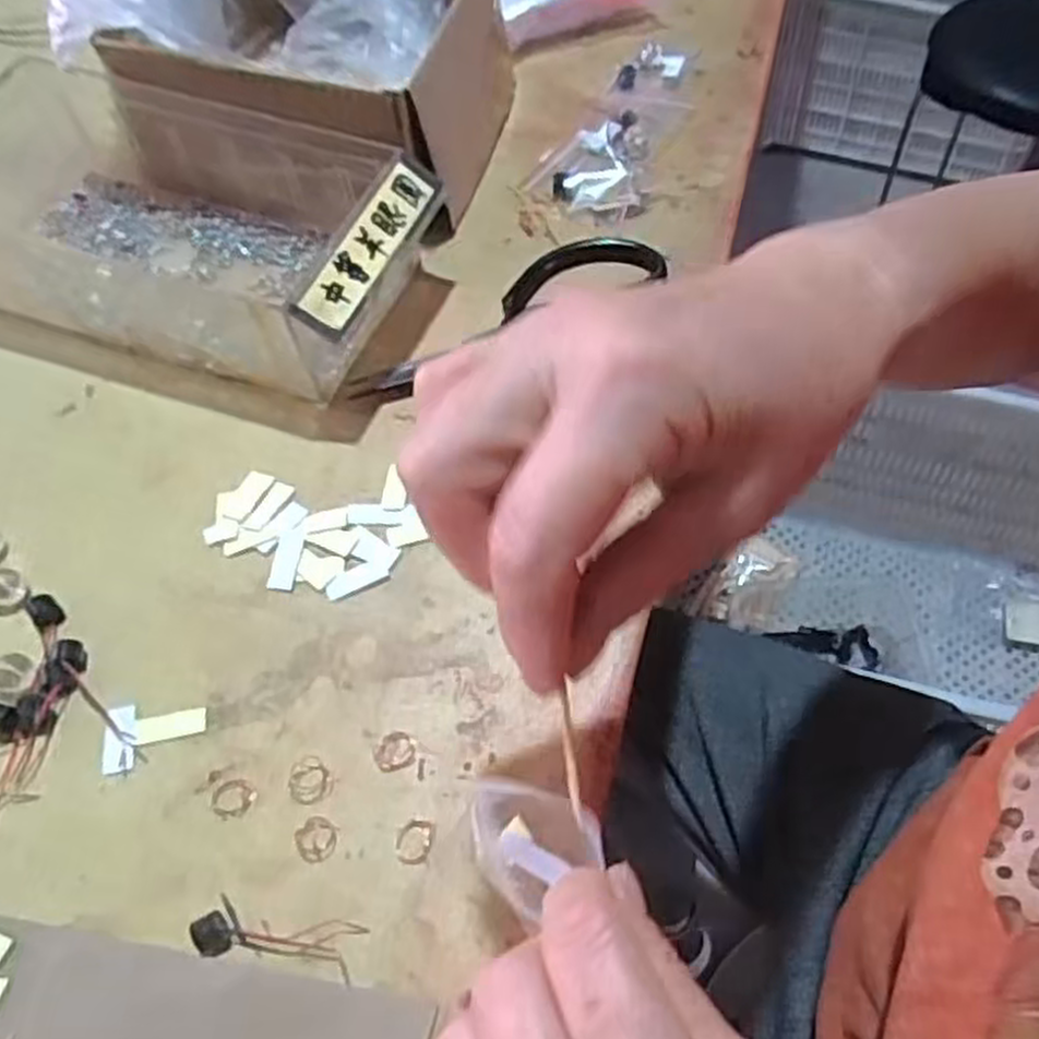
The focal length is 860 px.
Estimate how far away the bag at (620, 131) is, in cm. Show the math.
Edge pixels: (681, 46), (571, 218)
True span ≈ 13.3 cm
Span in pixels = sqrt((681 - 571)^2 + (218 - 46)^2) = 204 px
Depth = focal length * true span / span in pixels = 860 * 13.3 / 204 = 56.1 cm
